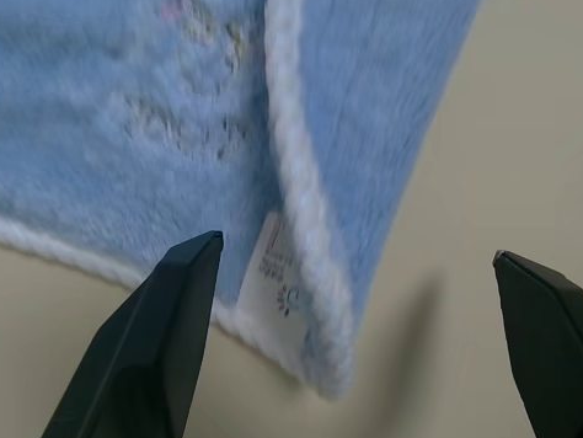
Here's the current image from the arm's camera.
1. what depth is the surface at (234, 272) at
Estimated at 149 mm.
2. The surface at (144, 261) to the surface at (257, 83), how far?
About 63 mm, straight-line.
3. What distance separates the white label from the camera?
Maybe 145 mm.
